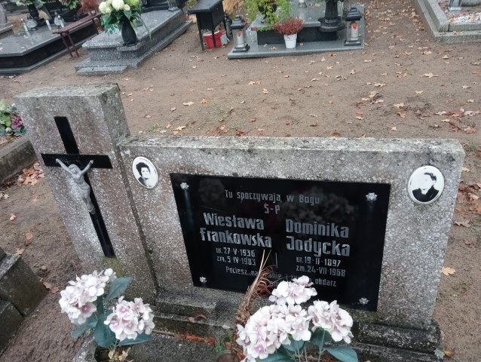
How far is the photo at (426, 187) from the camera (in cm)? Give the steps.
Edge pixels: (426, 165), (426, 204)
Actual size ≈ 10.0 cm
Size in the image = 204 - 165 = 39 px
Focal length ≈ 390 px
Depth = focal length × actual size / size in the image = 390 × 10.0 / 39 = 100.0 cm
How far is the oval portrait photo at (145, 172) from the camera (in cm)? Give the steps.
Edge pixels: (135, 157), (154, 187)
Actual size ≈ 11.3 cm
Size in the image = √((154 - 135)² + (187 - 157)²) = 36 px
Depth = focal length × actual size / size in the image = 390 × 11.3 / 36 = 122.4 cm
